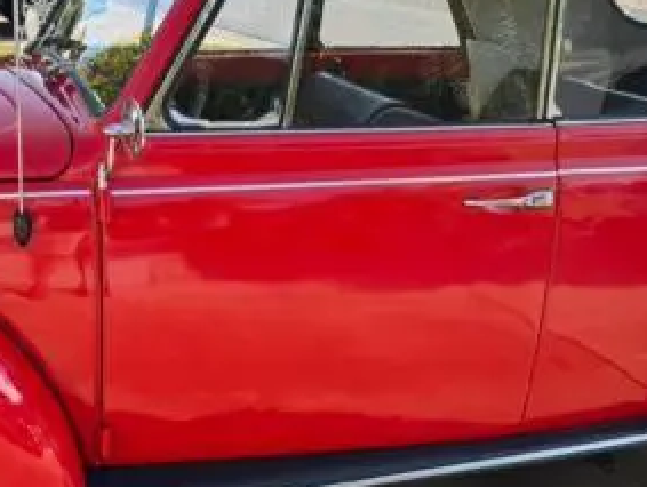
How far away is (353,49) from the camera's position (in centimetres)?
319

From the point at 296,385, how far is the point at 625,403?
1.04 metres

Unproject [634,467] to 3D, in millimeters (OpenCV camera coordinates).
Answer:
(1058, 772, 3945)

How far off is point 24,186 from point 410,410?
1209mm

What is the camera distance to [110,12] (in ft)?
10.5

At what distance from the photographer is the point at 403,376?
3.00m

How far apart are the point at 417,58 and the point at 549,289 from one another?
0.79 m

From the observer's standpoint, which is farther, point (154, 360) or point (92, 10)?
point (92, 10)

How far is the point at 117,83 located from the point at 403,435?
1232 mm

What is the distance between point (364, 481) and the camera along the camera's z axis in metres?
2.95

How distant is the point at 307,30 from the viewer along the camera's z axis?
287cm

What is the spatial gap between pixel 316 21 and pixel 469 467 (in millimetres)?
1264

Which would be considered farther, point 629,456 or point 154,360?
point 629,456

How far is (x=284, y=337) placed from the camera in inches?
112

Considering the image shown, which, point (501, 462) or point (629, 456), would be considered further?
point (629, 456)

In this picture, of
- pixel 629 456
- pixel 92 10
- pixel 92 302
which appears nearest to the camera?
pixel 92 302

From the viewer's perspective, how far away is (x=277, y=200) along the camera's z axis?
2.76 metres

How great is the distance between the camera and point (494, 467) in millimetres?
3085

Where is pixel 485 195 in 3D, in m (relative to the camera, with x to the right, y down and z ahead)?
(0.41, -0.12, 2.95)

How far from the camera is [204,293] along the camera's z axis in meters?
2.74

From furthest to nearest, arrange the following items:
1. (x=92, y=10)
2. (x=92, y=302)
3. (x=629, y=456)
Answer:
(x=629, y=456) > (x=92, y=10) > (x=92, y=302)

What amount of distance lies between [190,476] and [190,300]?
483 millimetres

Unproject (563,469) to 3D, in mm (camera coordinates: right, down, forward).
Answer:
(807, 770, 3869)
